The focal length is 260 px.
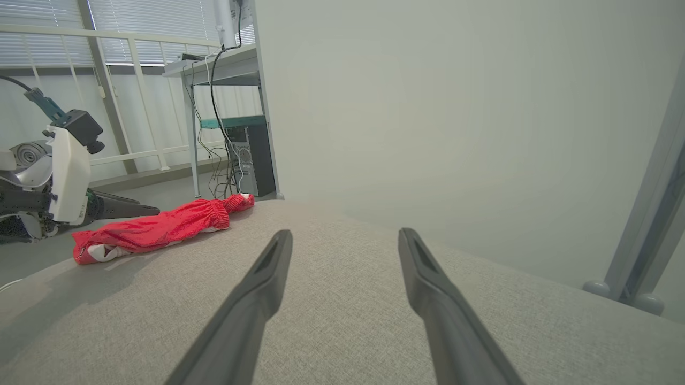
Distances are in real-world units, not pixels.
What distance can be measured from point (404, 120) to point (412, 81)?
0.089 metres

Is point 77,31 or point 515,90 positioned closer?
point 515,90

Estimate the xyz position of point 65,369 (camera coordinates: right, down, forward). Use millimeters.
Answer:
(-222, 143, 197)

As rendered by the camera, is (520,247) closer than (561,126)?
No

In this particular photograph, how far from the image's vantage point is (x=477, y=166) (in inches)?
22.06

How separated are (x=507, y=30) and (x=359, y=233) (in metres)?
0.455

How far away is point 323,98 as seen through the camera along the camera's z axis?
2.617 ft

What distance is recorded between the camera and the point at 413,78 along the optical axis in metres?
0.606

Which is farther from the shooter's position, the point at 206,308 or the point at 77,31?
the point at 77,31

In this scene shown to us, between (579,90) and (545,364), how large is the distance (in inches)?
17.78

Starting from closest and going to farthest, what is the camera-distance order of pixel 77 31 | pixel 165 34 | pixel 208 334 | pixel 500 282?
pixel 208 334 < pixel 500 282 < pixel 77 31 < pixel 165 34

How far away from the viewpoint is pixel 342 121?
0.773m

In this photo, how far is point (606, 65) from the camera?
394 mm

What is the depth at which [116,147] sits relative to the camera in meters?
1.788

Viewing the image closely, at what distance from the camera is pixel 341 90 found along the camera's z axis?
29.39 inches

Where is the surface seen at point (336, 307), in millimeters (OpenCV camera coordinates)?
(-4, 111, 251)

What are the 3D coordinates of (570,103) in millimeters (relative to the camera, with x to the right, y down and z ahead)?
(392, -151, 437)

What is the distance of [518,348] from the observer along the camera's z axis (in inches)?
8.01

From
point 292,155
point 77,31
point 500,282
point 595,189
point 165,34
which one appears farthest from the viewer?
point 165,34

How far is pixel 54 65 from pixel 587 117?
2466 millimetres

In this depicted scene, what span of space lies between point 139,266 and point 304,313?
0.806ft

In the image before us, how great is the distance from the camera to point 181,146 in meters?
2.034

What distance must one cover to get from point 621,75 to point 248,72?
1030mm
